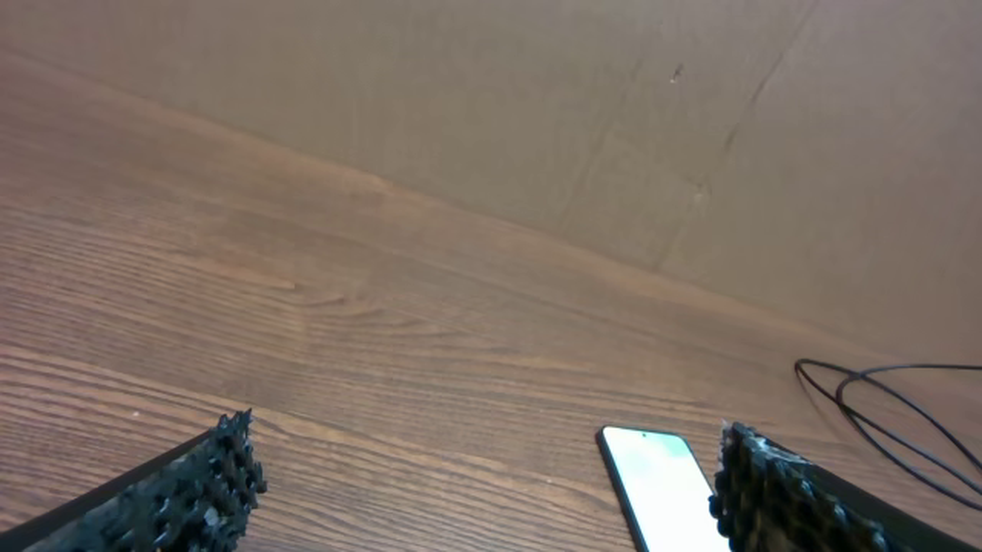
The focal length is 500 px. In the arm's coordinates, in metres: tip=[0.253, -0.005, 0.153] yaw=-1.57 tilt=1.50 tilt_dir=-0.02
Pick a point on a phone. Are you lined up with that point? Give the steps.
Phone: at (663, 489)
Where the gripper would land if lowered straight down: below the picture
Gap right in the picture ≈ 0.183 m
Gap up in the picture ≈ 0.148 m
Picture right, in the arm's axes = (cos(yaw), sin(yaw)) = (cos(-1.57), sin(-1.57)) = (0.001, -1.000)
Picture up, in the arm's axes = (-sin(yaw), cos(yaw)) = (1.000, 0.001)
Move = gap right * picture right + gap up * picture up = 0.183 * (0.001, -1.000) + 0.148 * (1.000, 0.001) = (0.148, -0.183) m
New position = tip + move = (0.253, -0.005) + (0.148, -0.183) = (0.401, -0.188) m
Distance to move = sqrt(0.148^2 + (-0.183)^2) = 0.235 m
Lined up (within 0.02 m)? 0.235 >= 0.02, so no
